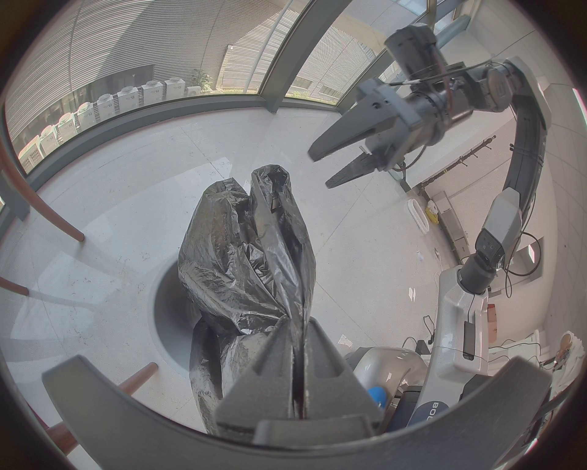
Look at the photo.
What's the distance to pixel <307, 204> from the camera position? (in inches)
29.1 inches

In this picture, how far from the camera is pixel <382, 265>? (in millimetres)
867 millimetres

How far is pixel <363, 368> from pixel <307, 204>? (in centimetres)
66.3 centimetres

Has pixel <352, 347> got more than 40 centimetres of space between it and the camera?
yes

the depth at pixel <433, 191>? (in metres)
2.288 metres

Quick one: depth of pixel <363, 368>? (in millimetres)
312 millimetres

